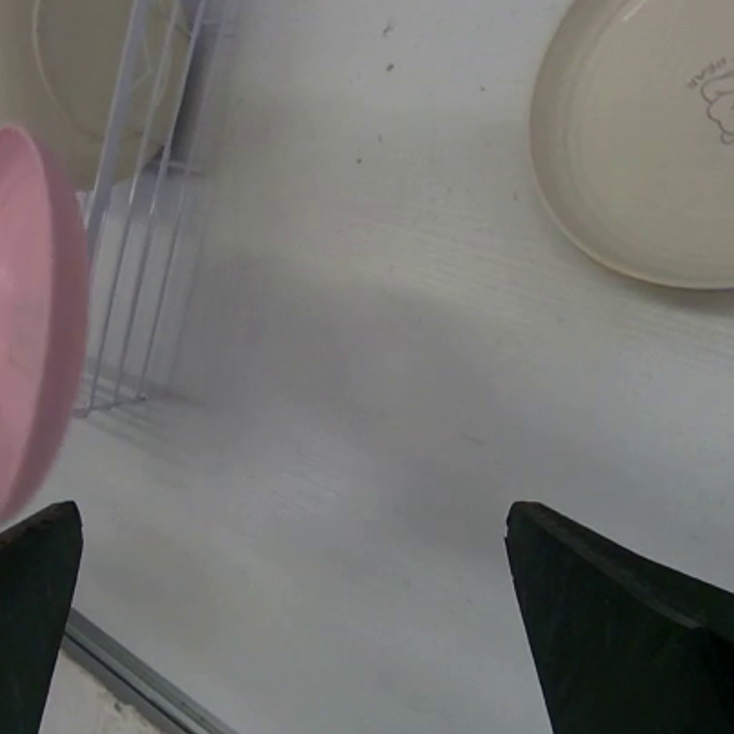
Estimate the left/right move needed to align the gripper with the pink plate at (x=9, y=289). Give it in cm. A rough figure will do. Left by 15 centimeters.
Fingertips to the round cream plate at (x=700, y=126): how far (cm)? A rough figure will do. 32 centimeters.
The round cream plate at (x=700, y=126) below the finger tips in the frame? No.
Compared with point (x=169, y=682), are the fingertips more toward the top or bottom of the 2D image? Top.
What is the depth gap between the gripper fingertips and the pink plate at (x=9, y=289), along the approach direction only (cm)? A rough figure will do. 22 centimeters.
